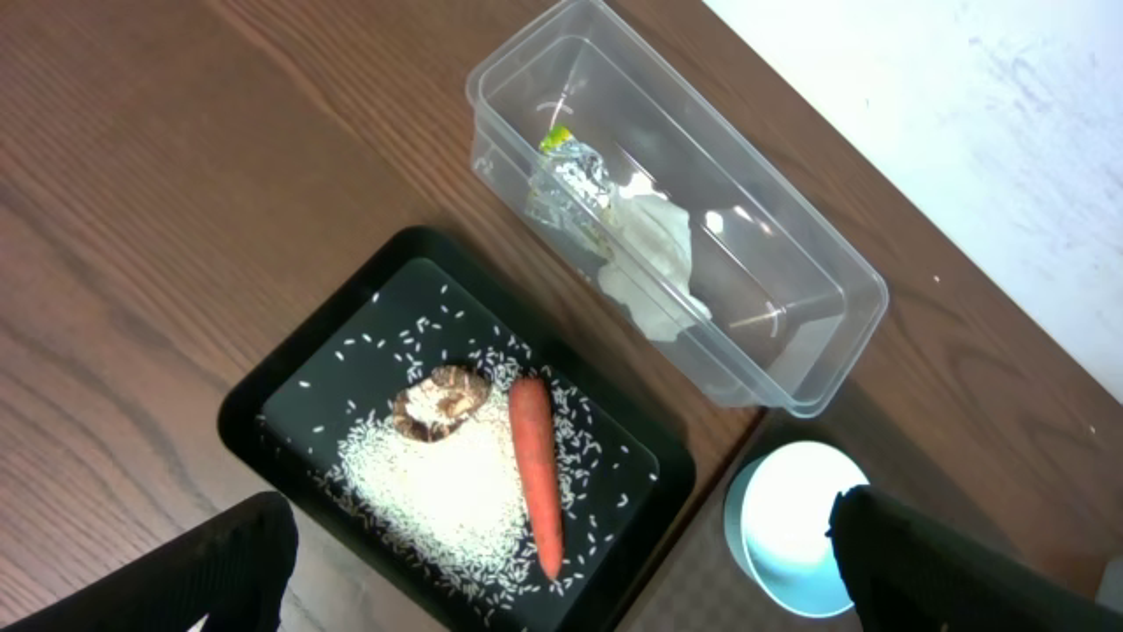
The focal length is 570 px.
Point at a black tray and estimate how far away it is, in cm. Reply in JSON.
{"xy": [423, 274], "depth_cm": 41.7}
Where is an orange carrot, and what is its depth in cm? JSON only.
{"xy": [532, 420], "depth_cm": 38.8}
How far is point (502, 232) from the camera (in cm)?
44.6
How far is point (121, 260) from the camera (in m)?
0.369
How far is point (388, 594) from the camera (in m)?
0.363
